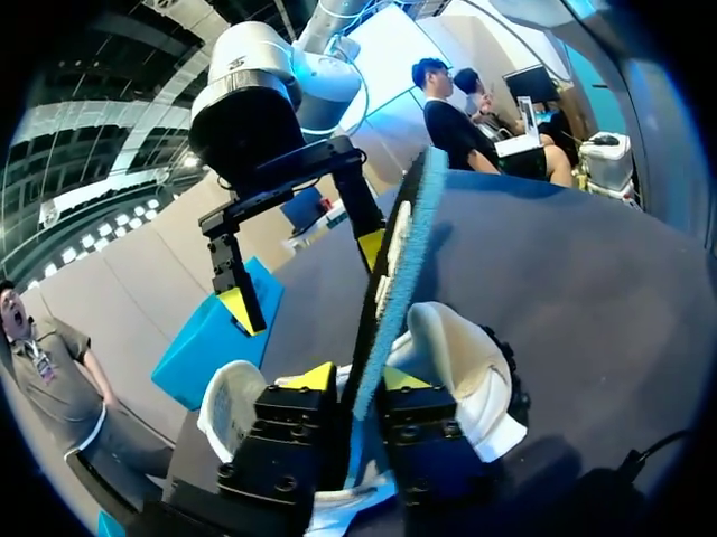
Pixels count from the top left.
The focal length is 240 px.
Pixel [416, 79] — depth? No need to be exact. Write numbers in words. One hundred two centimetres
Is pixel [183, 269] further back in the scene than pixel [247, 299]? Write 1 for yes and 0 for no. 1
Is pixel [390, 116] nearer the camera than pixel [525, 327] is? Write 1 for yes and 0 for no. 0
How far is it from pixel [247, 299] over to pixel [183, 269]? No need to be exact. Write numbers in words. Two hundred forty-eight centimetres
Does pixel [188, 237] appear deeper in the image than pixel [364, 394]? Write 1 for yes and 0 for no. 1
